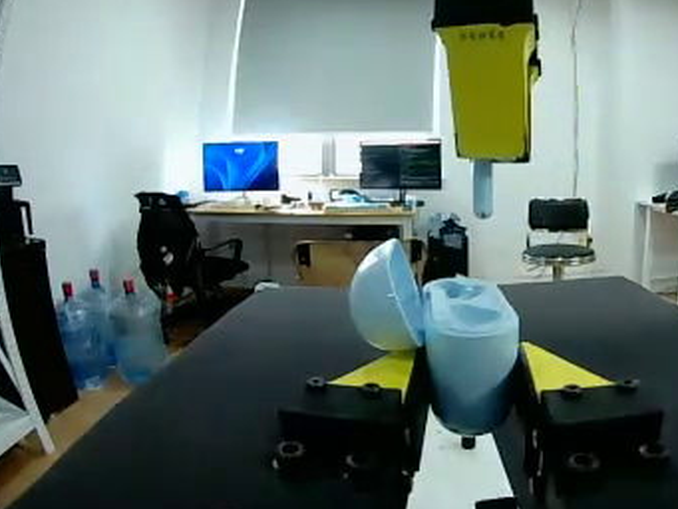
Q1. Find the distance between the case near <462, 350> and the camera. No need to be exact.
A1. 0.1 m or so.

Q2. Tell me the distance between the camera and pixel <440, 265>. No need to be exact.
A2. Its depth is about 2.5 m.

Q3. how far apart the earbud near <482, 187> and pixel <219, 82>
No need to be exact.
A3. Straight line: 3.3 m.

Q4. Of the two, the earbud near <482, 187> and pixel <140, 378>, which is closest to the camera?
A4. The earbud near <482, 187> is in front.

Q5. how far between pixel <140, 378> and the case near <462, 350>
No need to be exact.
A5. I'd say 2.1 m.

